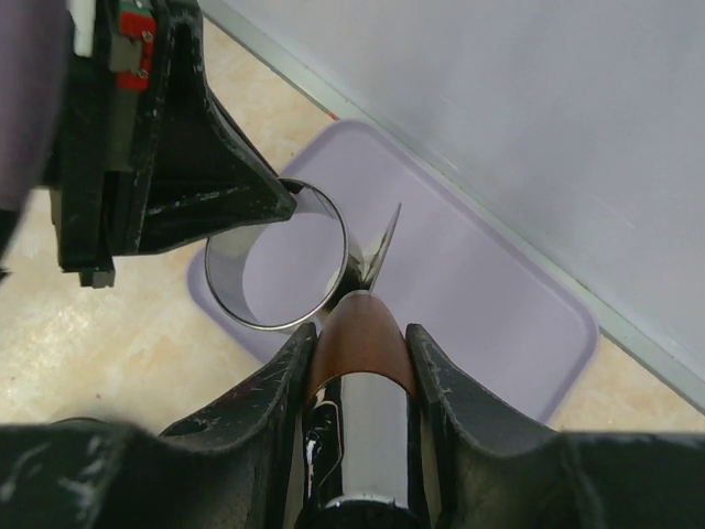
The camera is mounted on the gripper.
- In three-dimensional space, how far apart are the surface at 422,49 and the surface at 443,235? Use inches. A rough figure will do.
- 6 inches
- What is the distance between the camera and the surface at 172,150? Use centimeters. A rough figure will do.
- 17 centimeters
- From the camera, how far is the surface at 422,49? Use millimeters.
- 356 millimeters
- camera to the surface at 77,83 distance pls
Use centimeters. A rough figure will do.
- 12 centimeters
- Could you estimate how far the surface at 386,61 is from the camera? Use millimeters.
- 397 millimeters
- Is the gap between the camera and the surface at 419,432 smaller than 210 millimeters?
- yes
